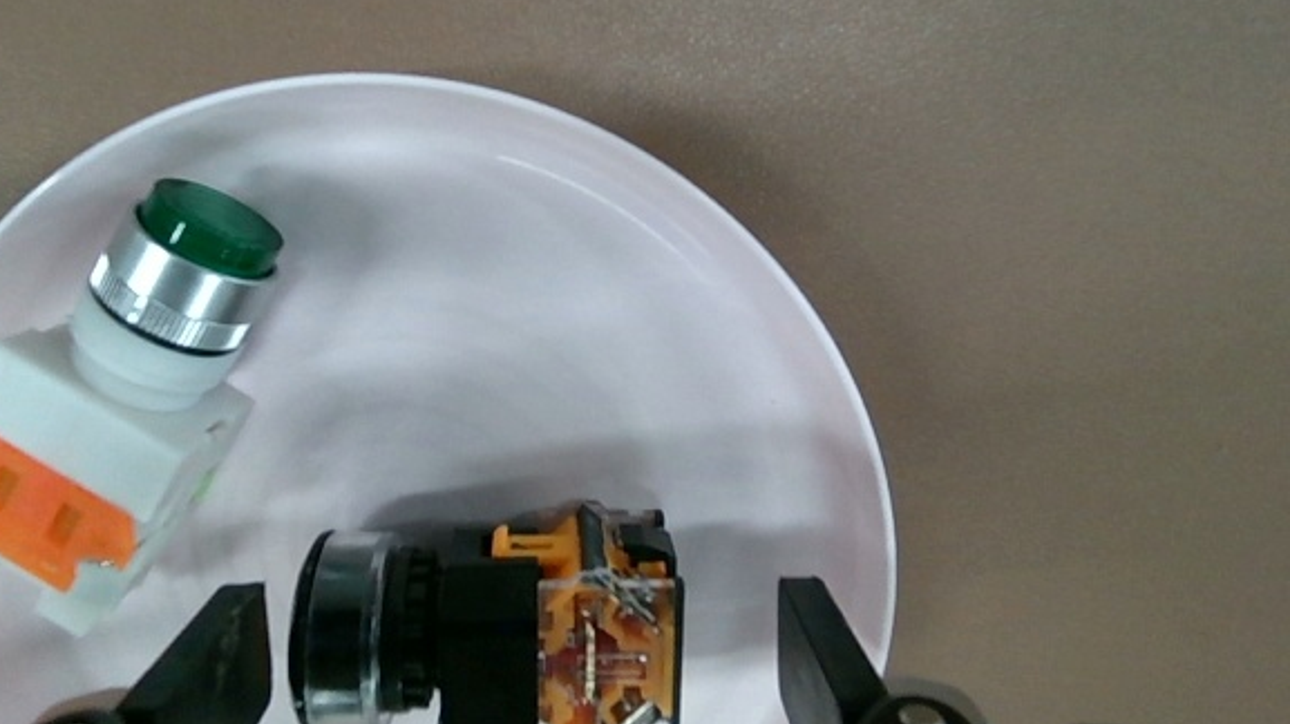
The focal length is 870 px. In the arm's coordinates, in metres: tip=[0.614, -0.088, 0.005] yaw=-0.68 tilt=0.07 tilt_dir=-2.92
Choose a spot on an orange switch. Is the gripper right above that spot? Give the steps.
Orange switch: at (486, 633)
Spot straight below the gripper: (522, 595)
Error right in the picture ≈ -0.005 m
Error up in the picture ≈ 0.002 m
Picture right, in the arm's axes = (cos(yaw), sin(yaw)) = (cos(-0.68), sin(-0.68)) = (0.778, -0.629)
Picture up, in the arm's axes = (-sin(yaw), cos(yaw)) = (0.629, 0.778)
Move = error right × picture right + error up × picture up = -0.005 × (0.778, -0.629) + 0.002 × (0.629, 0.778) = (-0.003, 0.005) m
Target = tip + move = (0.614, -0.088) + (-0.003, 0.005) = (0.611, -0.083) m
Length of the move = √((-0.003)² + 0.005²) = 0.006 m
Lined up (within 0.02 m)? 0.006 < 0.02, so yes
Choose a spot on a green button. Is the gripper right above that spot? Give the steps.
Green button: at (128, 392)
Spot straight below the gripper: (522, 595)
Error right in the picture ≈ -0.064 m
Error up in the picture ≈ 0.044 m
Picture right, in the arm's axes = (cos(yaw), sin(yaw)) = (cos(-0.68), sin(-0.68)) = (0.778, -0.629)
Picture up, in the arm's axes = (-sin(yaw), cos(yaw)) = (0.629, 0.778)
Move = error right × picture right + error up × picture up = -0.064 × (0.778, -0.629) + 0.044 × (0.629, 0.778) = (-0.022, 0.074) m
Target = tip + move = (0.614, -0.088) + (-0.022, 0.074) = (0.592, -0.014) m
Length of the move = √((-0.022)² + 0.074²) = 0.077 m
Lined up (within 0.02 m)? 0.077 ≥ 0.02, so no
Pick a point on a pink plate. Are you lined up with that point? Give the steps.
Pink plate: at (754, 278)
Spot straight below the gripper: (522, 595)
Error right in the picture ≈ 0.043 m
Error up in the picture ≈ 0.060 m
Picture right, in the arm's axes = (cos(yaw), sin(yaw)) = (cos(-0.68), sin(-0.68)) = (0.778, -0.629)
Picture up, in the arm's axes = (-sin(yaw), cos(yaw)) = (0.629, 0.778)
Move = error right × picture right + error up × picture up = 0.043 × (0.778, -0.629) + 0.060 × (0.629, 0.778) = (0.071, 0.020) m
Target = tip + move = (0.614, -0.088) + (0.071, 0.020) = (0.685, -0.068) m
Length of the move = √(0.071² + 0.020²) = 0.074 m
Lined up (within 0.02 m)? 0.074 ≥ 0.02, so no
